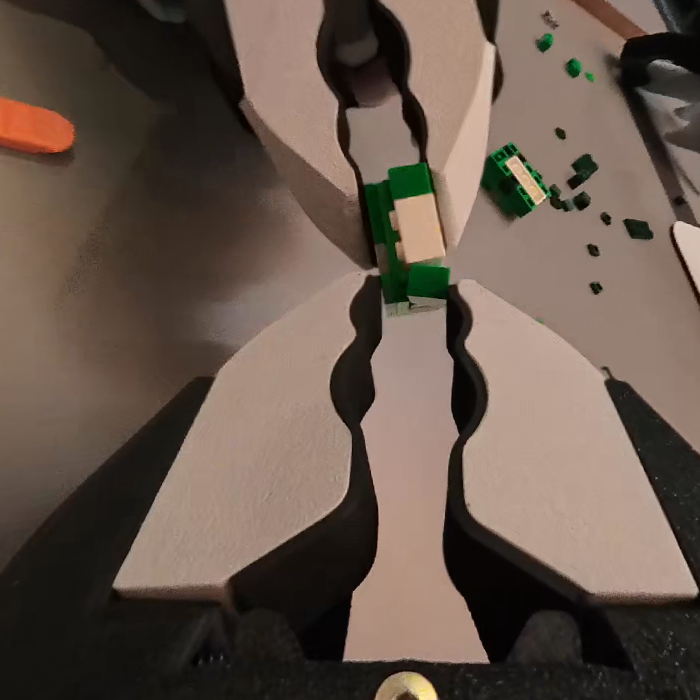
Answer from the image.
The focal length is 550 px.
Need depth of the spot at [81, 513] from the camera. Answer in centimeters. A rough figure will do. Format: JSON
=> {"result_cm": 8}
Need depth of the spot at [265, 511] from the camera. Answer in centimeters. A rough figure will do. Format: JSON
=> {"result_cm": 7}
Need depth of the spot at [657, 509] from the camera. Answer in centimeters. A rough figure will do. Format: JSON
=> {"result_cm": 7}
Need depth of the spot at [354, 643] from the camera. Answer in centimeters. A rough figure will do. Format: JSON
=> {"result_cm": 18}
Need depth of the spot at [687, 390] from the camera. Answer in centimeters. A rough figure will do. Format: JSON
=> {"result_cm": 36}
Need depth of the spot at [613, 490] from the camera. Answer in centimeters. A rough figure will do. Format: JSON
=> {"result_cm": 7}
